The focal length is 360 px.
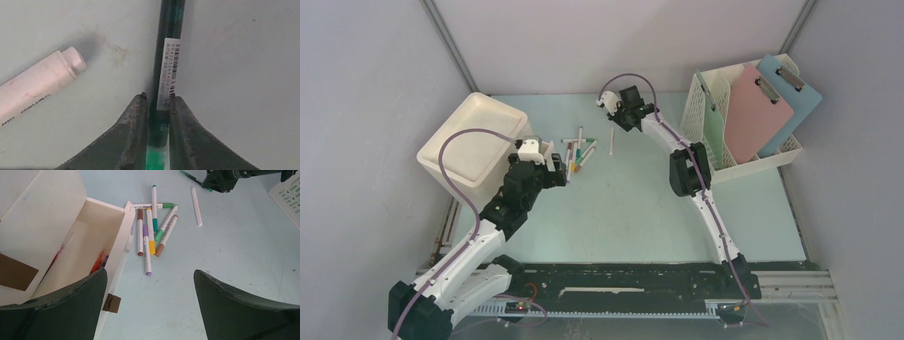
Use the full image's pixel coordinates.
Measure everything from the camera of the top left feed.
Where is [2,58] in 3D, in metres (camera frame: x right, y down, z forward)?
(-0.054, -0.010, 0.134)

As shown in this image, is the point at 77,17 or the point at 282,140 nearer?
the point at 77,17

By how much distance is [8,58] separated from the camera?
0.442 ft

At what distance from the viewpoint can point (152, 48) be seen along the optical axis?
5.89 inches

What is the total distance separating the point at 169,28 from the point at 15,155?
0.256 ft

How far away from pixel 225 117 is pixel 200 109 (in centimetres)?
1.3

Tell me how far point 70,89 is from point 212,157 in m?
0.08

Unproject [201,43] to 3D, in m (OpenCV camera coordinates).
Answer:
(0.022, -0.018, 0.155)

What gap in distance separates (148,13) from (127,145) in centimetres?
6.9

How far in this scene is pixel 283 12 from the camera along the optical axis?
16.4cm

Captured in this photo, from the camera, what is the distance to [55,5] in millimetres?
135

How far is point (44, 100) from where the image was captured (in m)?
0.14

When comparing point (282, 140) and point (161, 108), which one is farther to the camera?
point (282, 140)

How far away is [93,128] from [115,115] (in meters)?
0.01

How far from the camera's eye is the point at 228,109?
0.17m

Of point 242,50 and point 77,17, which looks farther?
point 242,50

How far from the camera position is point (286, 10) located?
0.16 meters

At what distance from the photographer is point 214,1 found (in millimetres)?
153

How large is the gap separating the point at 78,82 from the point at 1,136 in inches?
1.39

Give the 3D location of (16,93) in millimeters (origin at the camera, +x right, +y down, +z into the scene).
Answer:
(-50, 3, 136)

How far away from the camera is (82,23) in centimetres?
13.9
